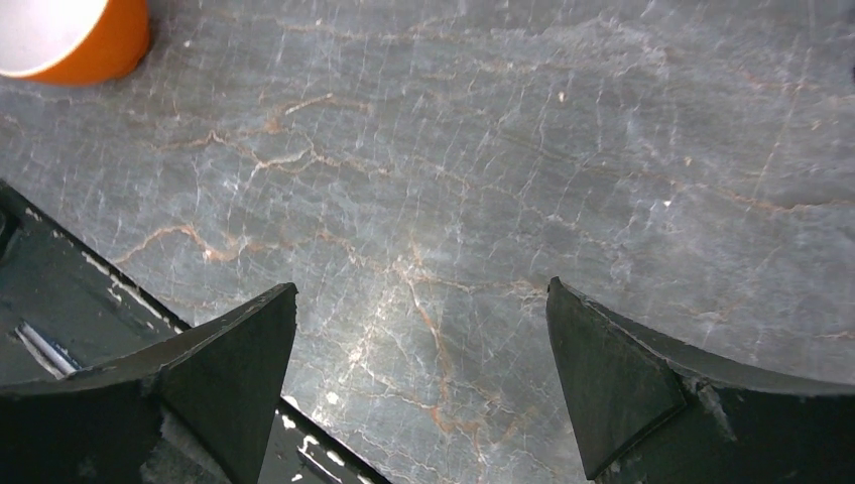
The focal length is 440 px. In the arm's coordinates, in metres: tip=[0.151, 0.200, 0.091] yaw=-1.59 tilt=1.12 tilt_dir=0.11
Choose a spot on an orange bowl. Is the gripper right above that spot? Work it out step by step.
Orange bowl: at (51, 29)
Where the gripper would land: (463, 308)
Error right in the image ≈ -0.293 m
Error up in the image ≈ 0.202 m
Image right, in the arm's axes = (cos(yaw), sin(yaw)) = (cos(-1.59), sin(-1.59)) = (-0.019, -1.000)
Image up, in the arm's axes = (-sin(yaw), cos(yaw)) = (1.000, -0.019)
Move = error right · image right + error up · image up = -0.293 · (-0.019, -1.000) + 0.202 · (1.000, -0.019) = (0.208, 0.289) m
New position = tip + move = (0.151, 0.200) + (0.208, 0.289) = (0.359, 0.489) m
Distance to move = √(0.208² + 0.289²) = 0.356 m
Lined up (within 0.02 m)? 0.356 ≥ 0.02, so no
